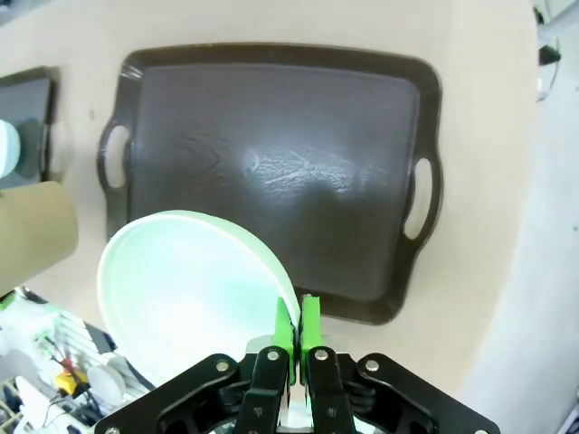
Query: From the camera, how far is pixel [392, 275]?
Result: 356mm
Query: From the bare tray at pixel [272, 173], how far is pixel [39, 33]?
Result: 565mm
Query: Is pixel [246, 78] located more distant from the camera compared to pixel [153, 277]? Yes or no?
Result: yes
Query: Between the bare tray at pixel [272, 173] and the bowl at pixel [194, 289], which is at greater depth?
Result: the bare tray
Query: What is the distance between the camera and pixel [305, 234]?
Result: 370mm
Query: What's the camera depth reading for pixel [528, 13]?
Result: 262mm
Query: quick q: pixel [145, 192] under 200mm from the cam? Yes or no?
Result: no
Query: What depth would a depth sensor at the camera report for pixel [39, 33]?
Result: 419mm
